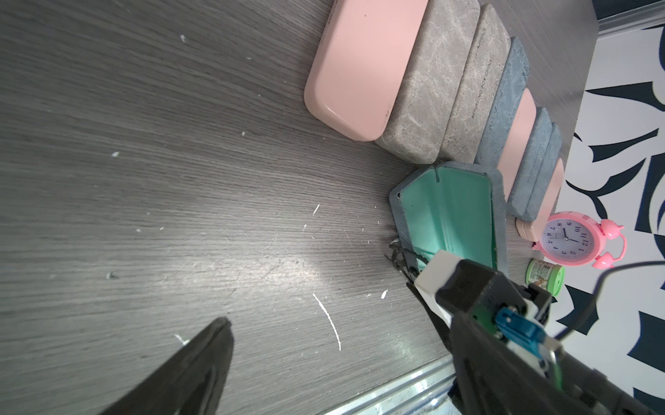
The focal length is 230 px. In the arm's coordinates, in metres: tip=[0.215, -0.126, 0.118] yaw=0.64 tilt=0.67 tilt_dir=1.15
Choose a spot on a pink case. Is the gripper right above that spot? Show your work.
Pink case: pixel (358, 66)
Spot straight below the gripper: (261, 251)
Gap right in the picture: about 0.064 m
Gap up in the picture: about 0.126 m
Picture right, in the arm's axes = (cos(yaw), sin(yaw)) = (cos(0.64), sin(0.64)) = (0.802, 0.597)
Picture up, in the arm's axes = (-sin(yaw), cos(yaw)) = (-0.597, 0.802)
Move = gap right * picture right + gap up * picture up = 0.064 * (0.802, 0.597) + 0.126 * (-0.597, 0.802) = (-0.024, 0.139) m
Goal = tip + move = (0.215, -0.126) + (-0.024, 0.139) = (0.191, 0.013) m
Distance to move = sqrt((-0.024)^2 + 0.139^2) = 0.141 m
Lined up (within 0.02 m)? 0.141 >= 0.02, so no
